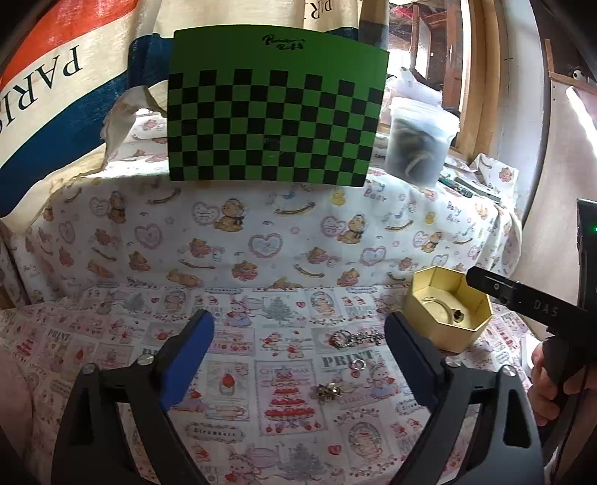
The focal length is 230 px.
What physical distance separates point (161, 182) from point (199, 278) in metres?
0.120

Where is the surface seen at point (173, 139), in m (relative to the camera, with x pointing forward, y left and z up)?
(0.146, 0.097, 0.086)

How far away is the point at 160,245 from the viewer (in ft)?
0.715

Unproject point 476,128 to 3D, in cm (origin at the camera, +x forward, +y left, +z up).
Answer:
(33.7, -39.9, 26.7)

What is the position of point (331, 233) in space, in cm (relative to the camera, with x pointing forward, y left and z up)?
(24.5, -3.7, 1.7)

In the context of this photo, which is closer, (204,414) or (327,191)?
(204,414)

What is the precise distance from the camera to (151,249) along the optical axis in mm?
219

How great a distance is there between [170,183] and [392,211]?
0.769ft

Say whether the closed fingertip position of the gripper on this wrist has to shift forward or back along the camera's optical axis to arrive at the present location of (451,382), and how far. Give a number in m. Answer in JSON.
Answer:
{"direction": "back", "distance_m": 0.078}

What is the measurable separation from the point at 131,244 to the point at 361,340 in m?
0.275

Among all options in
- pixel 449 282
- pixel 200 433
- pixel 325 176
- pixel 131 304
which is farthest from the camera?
pixel 449 282

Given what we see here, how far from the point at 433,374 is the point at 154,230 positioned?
10.02 inches

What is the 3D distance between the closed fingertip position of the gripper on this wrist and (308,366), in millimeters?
97

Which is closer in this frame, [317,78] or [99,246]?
[317,78]

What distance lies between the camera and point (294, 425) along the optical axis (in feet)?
0.463

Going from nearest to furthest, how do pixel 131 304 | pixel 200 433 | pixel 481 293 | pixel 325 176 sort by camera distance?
pixel 200 433 < pixel 325 176 < pixel 131 304 < pixel 481 293

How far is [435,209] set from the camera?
0.244m

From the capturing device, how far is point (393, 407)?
0.155 m

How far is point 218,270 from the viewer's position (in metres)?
0.249

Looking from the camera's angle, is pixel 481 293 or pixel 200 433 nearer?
pixel 200 433

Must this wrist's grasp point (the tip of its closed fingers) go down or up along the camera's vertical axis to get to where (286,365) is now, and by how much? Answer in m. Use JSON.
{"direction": "down", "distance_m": 0.071}

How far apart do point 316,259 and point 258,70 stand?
0.668 ft

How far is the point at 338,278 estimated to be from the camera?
0.942 feet

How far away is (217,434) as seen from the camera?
123 millimetres

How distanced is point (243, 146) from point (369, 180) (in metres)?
0.134

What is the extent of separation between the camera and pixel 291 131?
16.0cm

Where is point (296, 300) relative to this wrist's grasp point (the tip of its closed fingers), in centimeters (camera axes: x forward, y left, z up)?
(13.2, 0.0, -2.5)
